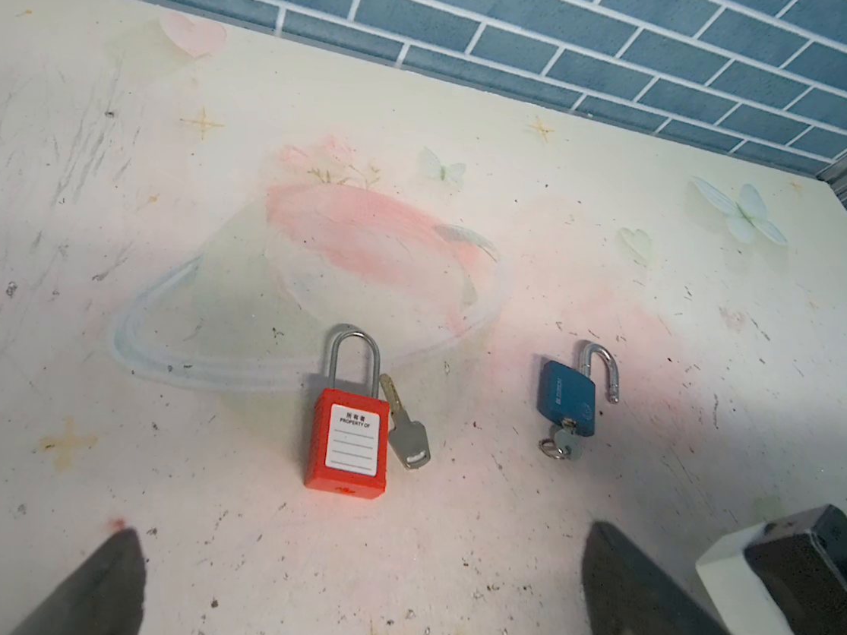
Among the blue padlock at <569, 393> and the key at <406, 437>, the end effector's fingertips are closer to the key.
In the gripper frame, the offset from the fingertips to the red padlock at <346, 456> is 0.4 centimeters left, 11.7 centimeters down and 13.0 centimeters forward.
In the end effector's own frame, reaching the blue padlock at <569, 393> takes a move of 14.2 centimeters right, 14.1 centimeters down and 20.0 centimeters forward.
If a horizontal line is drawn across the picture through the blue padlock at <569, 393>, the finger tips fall below it.
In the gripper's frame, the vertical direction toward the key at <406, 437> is down.
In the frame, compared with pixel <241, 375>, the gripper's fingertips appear lower.
